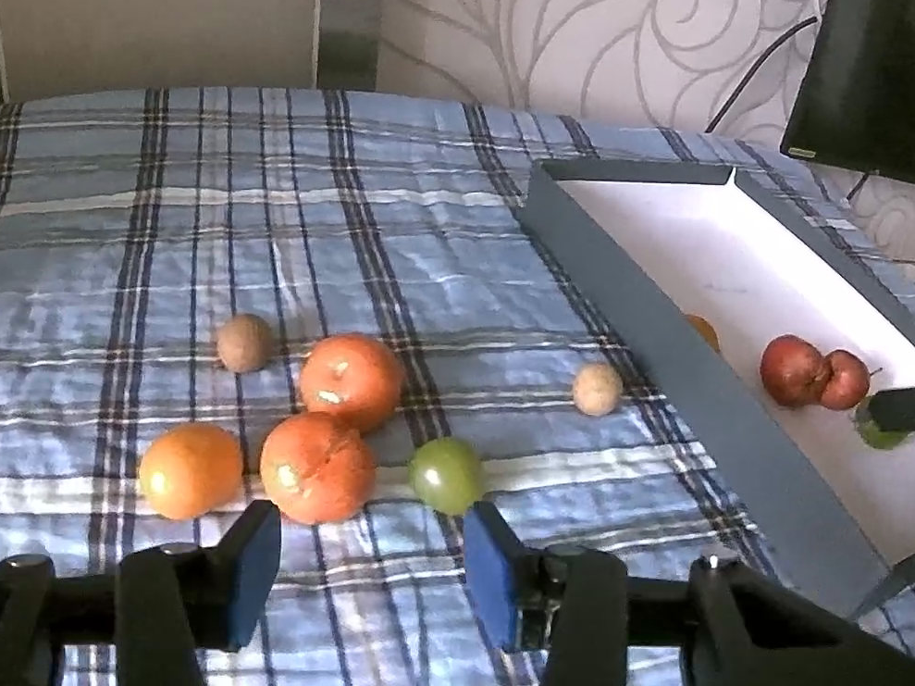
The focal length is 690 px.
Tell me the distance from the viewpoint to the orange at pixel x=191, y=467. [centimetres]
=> about 22.7 centimetres
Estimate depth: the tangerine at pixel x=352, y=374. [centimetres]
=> about 26.0 centimetres
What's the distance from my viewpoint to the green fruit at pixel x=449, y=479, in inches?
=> about 9.5 inches
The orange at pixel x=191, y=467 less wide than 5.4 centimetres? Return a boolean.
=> true
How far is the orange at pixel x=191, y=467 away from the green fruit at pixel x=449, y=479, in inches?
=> about 3.5 inches
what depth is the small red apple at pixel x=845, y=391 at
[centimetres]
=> about 28.1 centimetres
